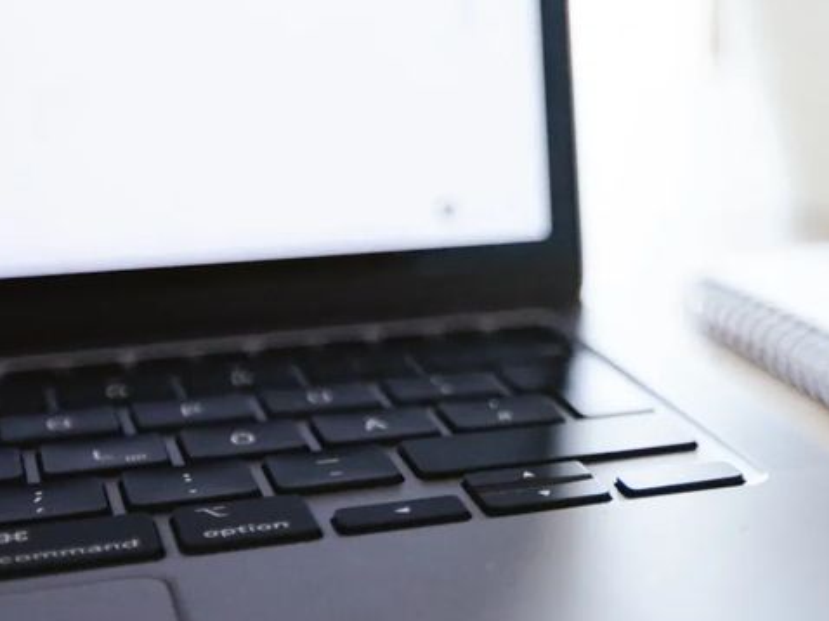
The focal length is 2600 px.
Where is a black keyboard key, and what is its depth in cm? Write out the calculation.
Location: (548, 443)
Edges: (404, 457), (687, 432)
Apparent span = √((687 − 404)² + (457 − 432)²) = 284 px
Actual span ≈ 3.8 cm
Distance from the camera = focal length × actual span ÷ apparent span = 2600 × 3.8 ÷ 284 = 34.8 cm
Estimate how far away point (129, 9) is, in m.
0.407
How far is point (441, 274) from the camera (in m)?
0.422
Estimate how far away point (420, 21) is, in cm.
42.5
